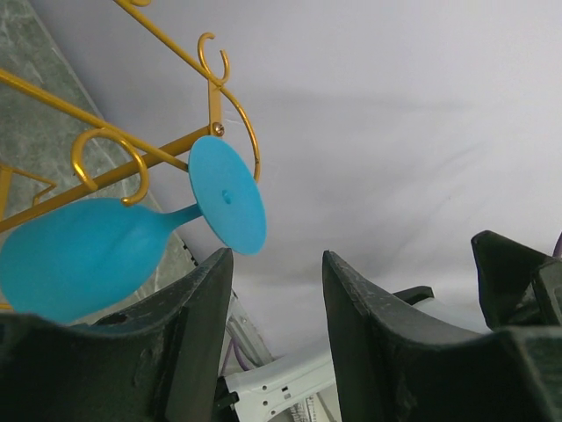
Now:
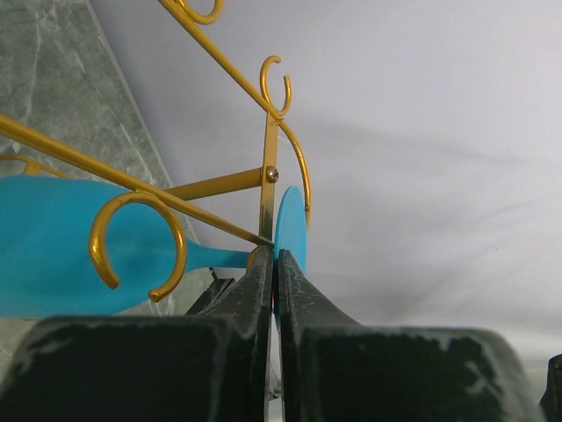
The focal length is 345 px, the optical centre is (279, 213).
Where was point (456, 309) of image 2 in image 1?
[428, 258]
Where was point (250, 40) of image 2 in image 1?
[198, 31]
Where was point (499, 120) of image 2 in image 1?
[434, 74]
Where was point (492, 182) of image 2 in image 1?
[438, 132]
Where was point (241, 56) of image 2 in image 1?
[192, 49]
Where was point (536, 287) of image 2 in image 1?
[495, 225]
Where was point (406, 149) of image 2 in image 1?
[357, 113]
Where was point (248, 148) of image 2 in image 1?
hidden
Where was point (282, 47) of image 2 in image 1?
[228, 35]
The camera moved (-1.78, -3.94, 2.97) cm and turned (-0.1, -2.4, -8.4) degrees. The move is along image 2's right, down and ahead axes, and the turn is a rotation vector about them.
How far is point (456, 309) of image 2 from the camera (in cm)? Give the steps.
In image 1: (428, 258)
Lens distortion: small
Corrected for the turn = (428, 258) rotated by (0.1, 2.4, 8.4) degrees = (437, 281)
Shift in y = 281 - 309 = -28 px
Pixels from centre = 281 - 213 = 68 px
Depth = (focal length × move down - pixels from centre × move ahead) / shift = (345 × (-3.94) - 68 × 2.97) / (-28) = (-1359.3 - 201.96) / (-28) = -1561.26 / (-28) = 55.8 cm
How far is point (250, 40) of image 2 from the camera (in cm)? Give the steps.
In image 1: (198, 31)
Lens distortion: small
Corrected for the turn = (198, 31) rotated by (0.1, 2.4, 8.4) degrees = (240, 23)
Shift in y = 23 - 40 = -17 px
Pixels from centre = 23 - 213 = -190 px
Depth = (focal length × move down - pixels from centre × move ahead) / shift = (345 × (-3.94) - (-190) × 2.97) / (-17) = (-1359.3 - (-564.3)) / (-17) = -795 / (-17) = 46.8 cm
